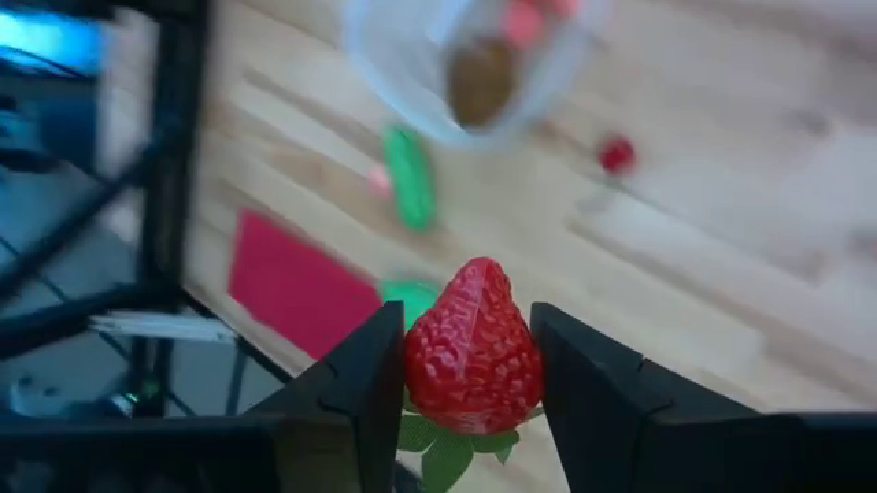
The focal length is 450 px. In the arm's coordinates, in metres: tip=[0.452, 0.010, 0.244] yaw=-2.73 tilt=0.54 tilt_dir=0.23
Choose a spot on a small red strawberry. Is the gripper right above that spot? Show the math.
Small red strawberry: pixel (473, 362)
Spot straight below the gripper: (479, 323)
Error right in the image ≈ 0.006 m
Error up in the image ≈ -0.001 m
Image right, in the arm's axes = (cos(yaw), sin(yaw)) = (cos(-2.73), sin(-2.73)) = (-0.916, -0.400)
Image up, in the arm's axes = (-sin(yaw), cos(yaw)) = (0.400, -0.916)
Move = error right × image right + error up × image up = 0.006 × (-0.916, -0.400) + (-0.001) × (0.400, -0.916) = (-0.006, -0.001) m
New position = tip + move = (0.452, 0.010) + (-0.006, -0.001) = (0.446, 0.009) m
Length of the move = √((-0.006)² + (-0.001)²) = 0.006 m
Lined up (within 0.02 m)? 0.006 < 0.02, so yes
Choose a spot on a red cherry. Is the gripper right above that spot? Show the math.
Red cherry: pixel (617, 152)
Spot straight below the gripper: (479, 323)
Error right in the image ≈ -0.008 m (measured parallel to the ground, though from here the point appears right of the landing spot)
Error up in the image ≈ 0.031 m
Image right, in the arm's axes = (cos(yaw), sin(yaw)) = (cos(-2.73), sin(-2.73)) = (-0.916, -0.400)
Image up, in the arm's axes = (-sin(yaw), cos(yaw)) = (0.400, -0.916)
Move = error right × image right + error up × image up = -0.008 × (-0.916, -0.400) + 0.031 × (0.400, -0.916) = (0.020, -0.025) m
New position = tip + move = (0.452, 0.010) + (0.020, -0.025) = (0.472, -0.015) m
Length of the move = √(0.020² + (-0.025)²) = 0.032 m
Lined up (within 0.02 m)? 0.032 ≥ 0.02, so no
